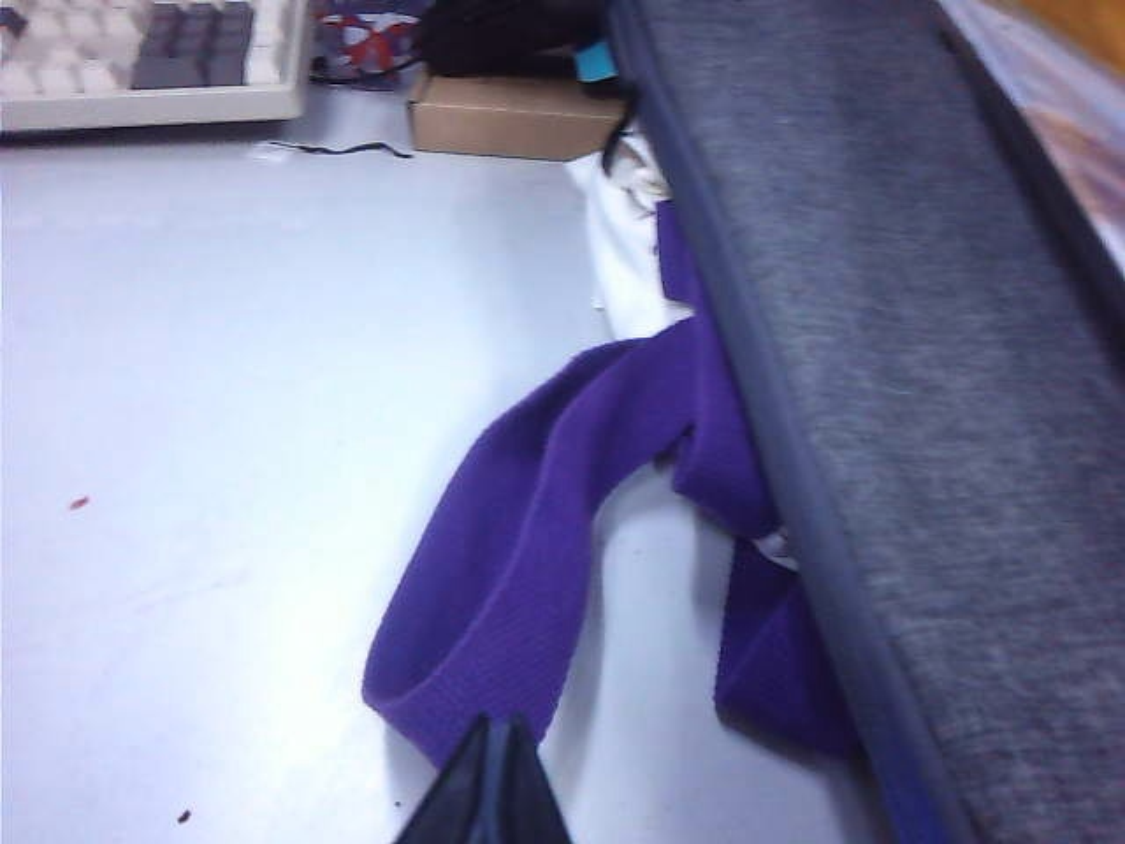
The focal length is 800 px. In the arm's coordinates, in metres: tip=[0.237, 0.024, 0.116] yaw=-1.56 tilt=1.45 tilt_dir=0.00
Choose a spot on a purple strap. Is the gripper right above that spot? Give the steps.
Purple strap: pixel (526, 530)
Spot straight below the gripper: below the image
Offset right in the image ~ -0.003 m
Offset up in the image ~ 0.097 m
Image right, in the arm's axes = (cos(yaw), sin(yaw)) = (cos(-1.56), sin(-1.56)) = (0.011, -1.000)
Image up, in the arm's axes = (-sin(yaw), cos(yaw)) = (1.000, 0.011)
Move = offset right * image right + offset up * image up = -0.003 * (0.011, -1.000) + 0.097 * (1.000, 0.011) = (0.097, 0.004) m
New position = tip + move = (0.237, 0.024) + (0.097, 0.004) = (0.334, 0.028) m
Length of the move = sqrt(0.097**2 + 0.004**2) = 0.097 m
Lined up (within 0.02 m)? 0.097 >= 0.02, so no
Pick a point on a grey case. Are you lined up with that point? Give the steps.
Grey case: pixel (881, 352)
Spot straight below the gripper: below the image
Offset right in the image ~ 0.088 m
Offset up in the image ~ 0.123 m
Image right, in the arm's axes = (cos(yaw), sin(yaw)) = (cos(-1.56), sin(-1.56)) = (0.011, -1.000)
Image up, in the arm's axes = (-sin(yaw), cos(yaw)) = (1.000, 0.011)
Move = offset right * image right + offset up * image up = 0.088 * (0.011, -1.000) + 0.123 * (1.000, 0.011) = (0.124, -0.087) m
New position = tip + move = (0.237, 0.024) + (0.124, -0.087) = (0.361, -0.063) m
Length of the move = sqrt(0.124**2 + (-0.087)**2) = 0.151 m
Lined up (within 0.02 m)? 0.151 >= 0.02, so no
